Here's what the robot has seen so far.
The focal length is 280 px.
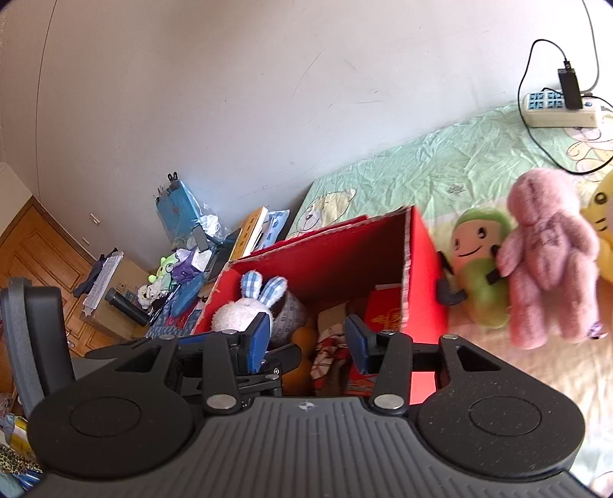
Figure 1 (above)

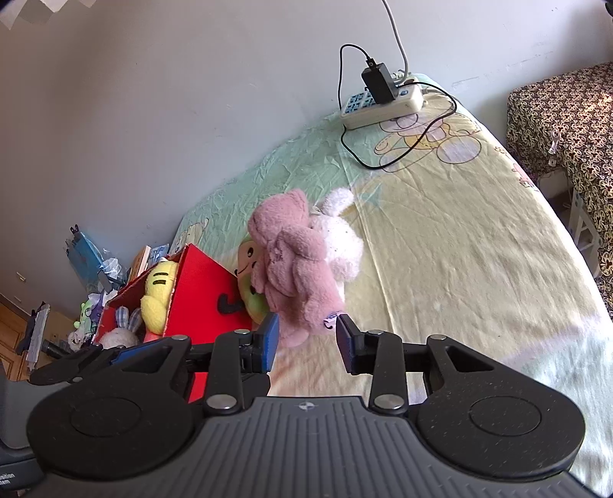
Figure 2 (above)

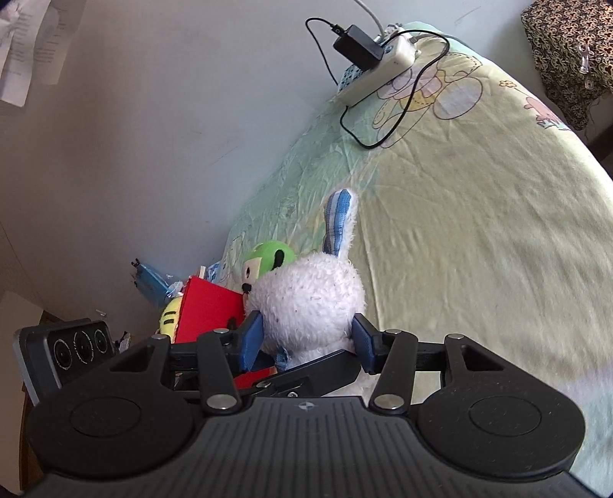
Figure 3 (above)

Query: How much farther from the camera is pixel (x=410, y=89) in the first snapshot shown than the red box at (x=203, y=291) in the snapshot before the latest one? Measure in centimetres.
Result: 19.4 centimetres
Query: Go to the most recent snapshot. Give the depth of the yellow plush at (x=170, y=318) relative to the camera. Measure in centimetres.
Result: approximately 31.8 centimetres
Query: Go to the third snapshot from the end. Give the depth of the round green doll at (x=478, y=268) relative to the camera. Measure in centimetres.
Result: approximately 23.7 centimetres
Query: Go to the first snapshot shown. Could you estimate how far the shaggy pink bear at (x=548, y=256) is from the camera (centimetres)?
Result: approximately 16.6 centimetres
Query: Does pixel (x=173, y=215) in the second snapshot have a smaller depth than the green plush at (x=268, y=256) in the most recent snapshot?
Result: no
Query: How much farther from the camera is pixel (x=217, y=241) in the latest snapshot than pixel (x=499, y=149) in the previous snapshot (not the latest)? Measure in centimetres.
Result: 65.5 centimetres
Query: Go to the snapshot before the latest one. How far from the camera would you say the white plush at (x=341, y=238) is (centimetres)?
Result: approximately 29.4 centimetres
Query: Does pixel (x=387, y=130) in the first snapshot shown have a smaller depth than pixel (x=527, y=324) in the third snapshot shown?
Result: no
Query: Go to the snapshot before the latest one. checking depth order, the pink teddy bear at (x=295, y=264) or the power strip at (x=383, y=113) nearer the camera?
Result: the pink teddy bear
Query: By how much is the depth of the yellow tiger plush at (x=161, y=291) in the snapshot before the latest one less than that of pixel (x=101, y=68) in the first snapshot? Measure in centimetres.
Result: 33.5 centimetres
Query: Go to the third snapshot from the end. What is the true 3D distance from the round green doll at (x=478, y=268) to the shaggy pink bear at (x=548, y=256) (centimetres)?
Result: approximately 7.7 centimetres
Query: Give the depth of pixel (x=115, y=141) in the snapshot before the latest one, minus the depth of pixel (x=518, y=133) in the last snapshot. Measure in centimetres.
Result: 46.4 centimetres
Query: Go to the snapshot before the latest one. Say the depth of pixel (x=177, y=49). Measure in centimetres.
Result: approximately 47.7 centimetres
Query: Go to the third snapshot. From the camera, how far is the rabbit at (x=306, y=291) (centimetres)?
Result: approximately 13.7 centimetres
